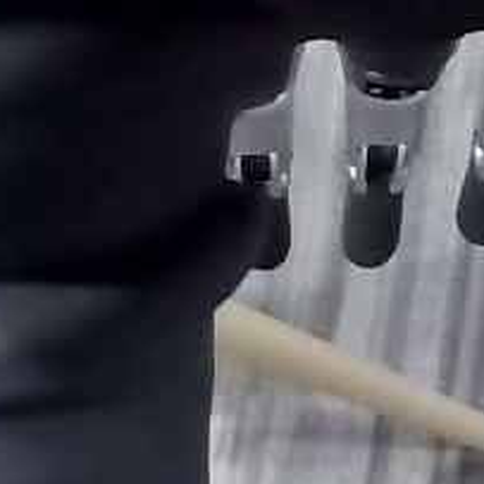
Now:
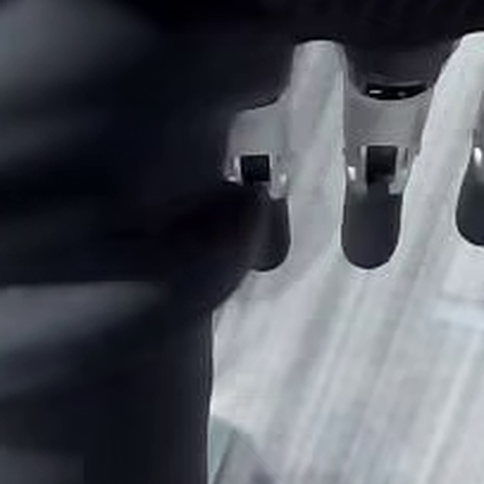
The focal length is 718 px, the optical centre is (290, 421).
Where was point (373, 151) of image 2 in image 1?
on the gripper
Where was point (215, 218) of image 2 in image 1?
on the gripper
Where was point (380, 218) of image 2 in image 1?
on the gripper
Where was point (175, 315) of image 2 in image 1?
on the gripper
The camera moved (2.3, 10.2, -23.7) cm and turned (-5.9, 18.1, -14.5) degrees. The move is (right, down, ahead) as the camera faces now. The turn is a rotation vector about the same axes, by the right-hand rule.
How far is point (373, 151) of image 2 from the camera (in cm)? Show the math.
In image 1: it moves with the camera, so can't triangulate
Depth ≈ 15.3 cm
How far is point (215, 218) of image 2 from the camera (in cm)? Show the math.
In image 1: it moves with the camera, so can't triangulate
Depth ≈ 5.7 cm
